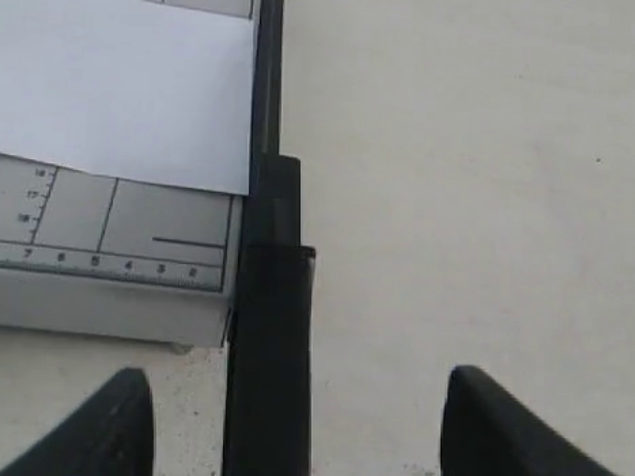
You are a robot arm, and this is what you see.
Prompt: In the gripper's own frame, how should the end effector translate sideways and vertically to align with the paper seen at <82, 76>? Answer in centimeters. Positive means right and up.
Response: (-8, 4)

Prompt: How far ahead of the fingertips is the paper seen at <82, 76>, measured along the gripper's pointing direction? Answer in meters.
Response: 0.17

